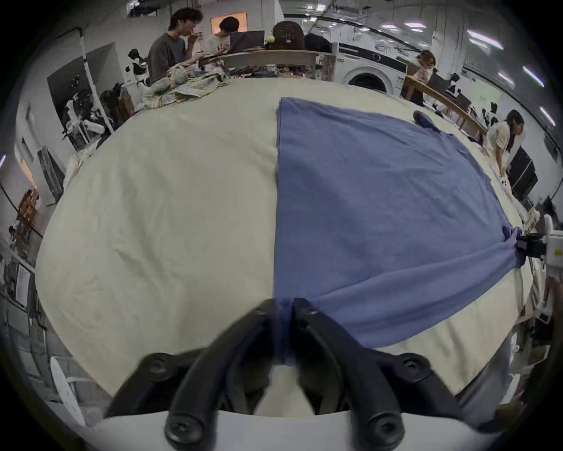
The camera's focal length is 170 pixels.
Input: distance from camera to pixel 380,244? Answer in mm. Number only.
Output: 167
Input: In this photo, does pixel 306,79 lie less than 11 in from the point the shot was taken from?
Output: No
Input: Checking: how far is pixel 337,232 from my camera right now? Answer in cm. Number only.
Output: 17.2
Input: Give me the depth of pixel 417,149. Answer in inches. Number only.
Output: 10.0
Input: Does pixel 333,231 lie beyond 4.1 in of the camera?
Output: Yes
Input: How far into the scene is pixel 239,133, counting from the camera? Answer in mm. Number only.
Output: 246
